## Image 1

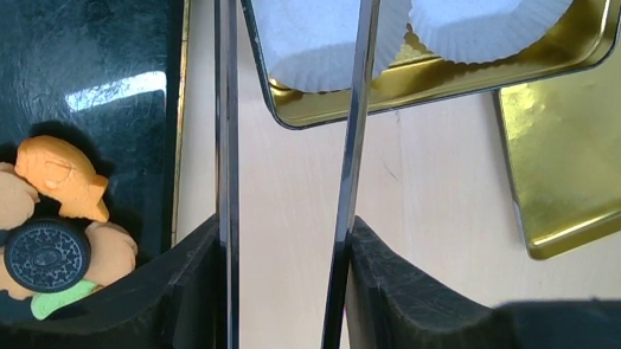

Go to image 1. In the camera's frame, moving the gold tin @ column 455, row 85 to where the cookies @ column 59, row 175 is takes 8.2 inches left, 1.8 inches down and 0.7 inches forward.
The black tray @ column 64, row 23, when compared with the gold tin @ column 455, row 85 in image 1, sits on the left.
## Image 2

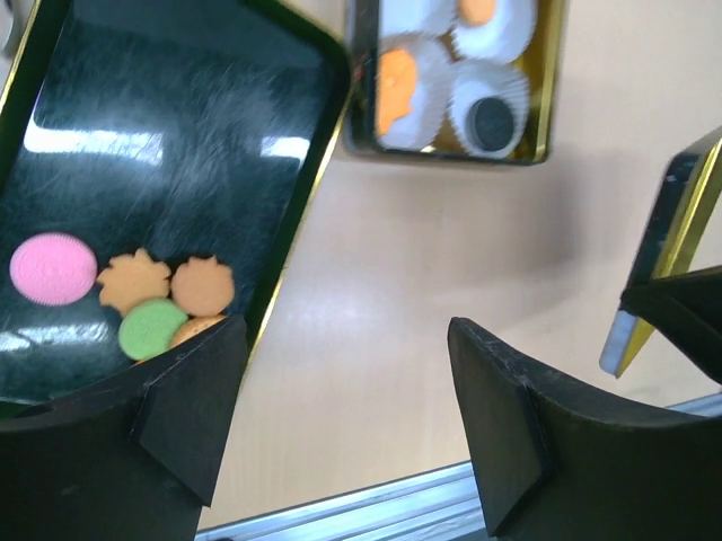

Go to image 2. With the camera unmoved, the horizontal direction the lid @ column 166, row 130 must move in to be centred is right.
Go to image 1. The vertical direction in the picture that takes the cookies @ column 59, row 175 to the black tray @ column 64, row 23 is up.
